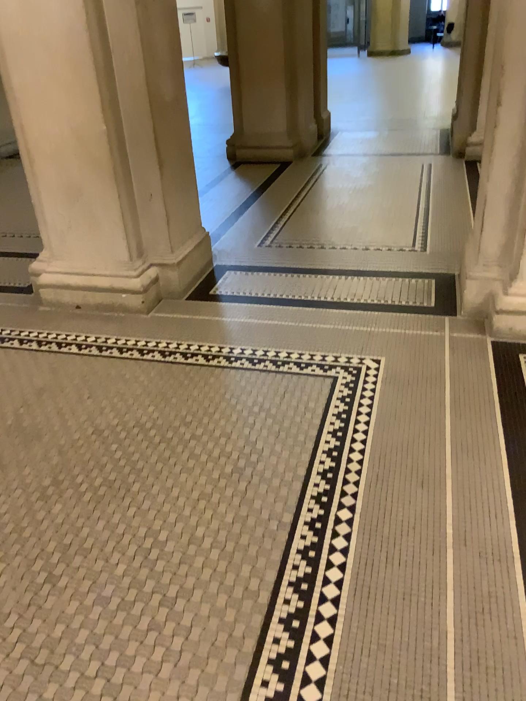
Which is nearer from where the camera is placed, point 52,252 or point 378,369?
point 378,369

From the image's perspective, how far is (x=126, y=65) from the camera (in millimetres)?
3033

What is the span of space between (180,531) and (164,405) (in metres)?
0.78

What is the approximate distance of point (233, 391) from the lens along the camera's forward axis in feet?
8.89

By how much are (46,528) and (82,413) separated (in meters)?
0.69

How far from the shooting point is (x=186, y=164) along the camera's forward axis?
3703 millimetres

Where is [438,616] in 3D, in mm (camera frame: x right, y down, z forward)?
(499, 773, 1646)

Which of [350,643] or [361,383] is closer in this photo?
[350,643]

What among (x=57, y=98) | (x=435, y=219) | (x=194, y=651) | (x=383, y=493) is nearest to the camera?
(x=194, y=651)

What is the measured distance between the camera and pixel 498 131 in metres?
2.72

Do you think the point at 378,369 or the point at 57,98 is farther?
the point at 57,98

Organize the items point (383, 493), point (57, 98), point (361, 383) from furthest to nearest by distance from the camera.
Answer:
point (57, 98), point (361, 383), point (383, 493)

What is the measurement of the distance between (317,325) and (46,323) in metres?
1.59

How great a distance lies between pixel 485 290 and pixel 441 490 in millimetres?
1439

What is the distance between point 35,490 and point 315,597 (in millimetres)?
1128

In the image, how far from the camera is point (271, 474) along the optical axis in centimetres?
221

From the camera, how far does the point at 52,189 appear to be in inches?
132

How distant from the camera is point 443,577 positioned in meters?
1.75

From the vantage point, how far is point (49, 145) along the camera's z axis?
3.23 meters

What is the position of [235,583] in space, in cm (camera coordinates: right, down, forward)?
(-8, 74, 178)

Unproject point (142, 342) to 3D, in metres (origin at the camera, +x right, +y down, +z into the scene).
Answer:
(-0.64, 0.00, 3.14)

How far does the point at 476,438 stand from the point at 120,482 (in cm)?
140

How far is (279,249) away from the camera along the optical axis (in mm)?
4289
